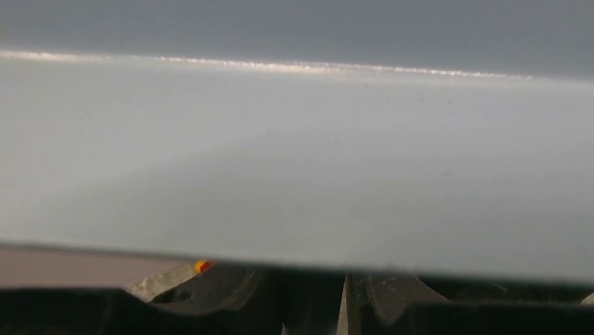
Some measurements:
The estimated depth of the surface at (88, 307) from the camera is 0.036 m.
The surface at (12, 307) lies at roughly 0.036 m from the camera.
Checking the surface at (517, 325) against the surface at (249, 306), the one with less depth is the surface at (517, 325).
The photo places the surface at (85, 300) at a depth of 0.036 m.
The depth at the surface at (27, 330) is 0.034 m.
